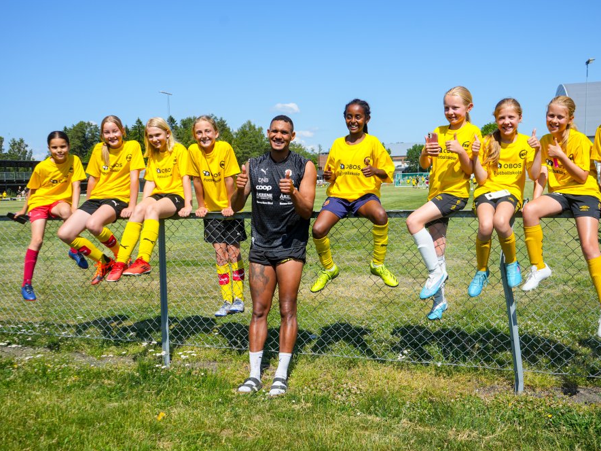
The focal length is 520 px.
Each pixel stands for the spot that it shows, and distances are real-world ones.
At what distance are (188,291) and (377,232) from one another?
4704 millimetres

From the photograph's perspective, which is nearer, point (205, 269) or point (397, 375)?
point (397, 375)

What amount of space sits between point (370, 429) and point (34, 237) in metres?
4.50

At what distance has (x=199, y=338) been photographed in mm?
6411

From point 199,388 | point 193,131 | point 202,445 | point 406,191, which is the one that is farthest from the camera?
point 406,191

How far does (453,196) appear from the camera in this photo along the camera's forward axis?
4.93 metres

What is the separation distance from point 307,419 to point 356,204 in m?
2.09

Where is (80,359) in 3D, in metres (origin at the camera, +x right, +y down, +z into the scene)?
(-2.47, 1.50, 5.95)

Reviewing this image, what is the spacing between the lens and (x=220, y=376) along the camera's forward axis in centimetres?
520

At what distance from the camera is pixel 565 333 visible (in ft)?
19.9

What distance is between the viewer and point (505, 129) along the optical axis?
4.82 meters

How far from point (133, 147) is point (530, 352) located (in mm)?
5199

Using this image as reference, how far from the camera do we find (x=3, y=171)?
67.4m

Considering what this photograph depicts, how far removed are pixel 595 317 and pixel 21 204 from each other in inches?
1852

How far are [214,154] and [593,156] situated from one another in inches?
153

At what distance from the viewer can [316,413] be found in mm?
4331

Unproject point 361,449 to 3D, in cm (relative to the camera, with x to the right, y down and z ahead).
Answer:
(44, 161, 375)

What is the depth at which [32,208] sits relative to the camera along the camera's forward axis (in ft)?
21.3

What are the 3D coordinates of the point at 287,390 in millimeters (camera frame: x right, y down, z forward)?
(-119, 1540, 4878)

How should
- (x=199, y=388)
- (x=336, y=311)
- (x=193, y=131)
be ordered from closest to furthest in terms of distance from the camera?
(x=199, y=388) < (x=193, y=131) < (x=336, y=311)

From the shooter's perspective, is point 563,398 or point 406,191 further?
point 406,191

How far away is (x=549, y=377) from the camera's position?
4939 mm

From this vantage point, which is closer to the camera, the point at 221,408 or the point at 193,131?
the point at 221,408
